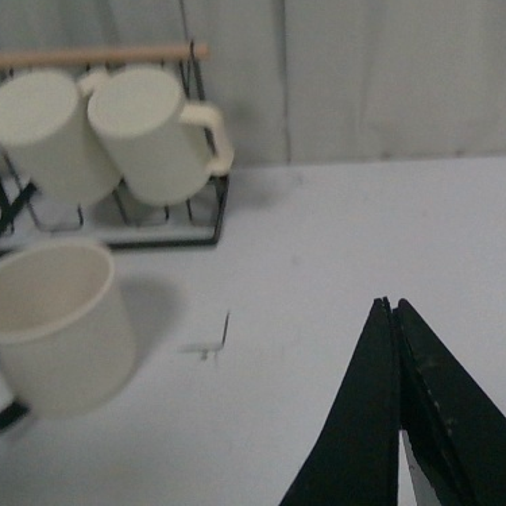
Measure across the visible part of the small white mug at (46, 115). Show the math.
True size ≈ 11.1 cm
Opposite edges: (40, 69), (58, 199)
Size in the image = sqrt((58 - 40)^2 + (199 - 69)^2) = 131 px
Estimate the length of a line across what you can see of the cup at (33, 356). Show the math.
True size ≈ 11.3 cm
Opposite edges: (9, 256), (49, 417)
Size in the image = sqrt((49 - 9)^2 + (417 - 256)^2) = 166 px
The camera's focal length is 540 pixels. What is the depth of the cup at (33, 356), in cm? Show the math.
Distance = focal length * true size / size in the image = 540 * 11.3 / 166 = 36.8 cm
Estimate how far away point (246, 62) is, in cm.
54.1
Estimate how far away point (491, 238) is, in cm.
52.1
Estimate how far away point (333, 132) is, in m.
0.61
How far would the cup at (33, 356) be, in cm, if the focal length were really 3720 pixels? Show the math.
Distance = focal length * true size / size in the image = 3720 * 11.3 / 166 = 253.2 cm
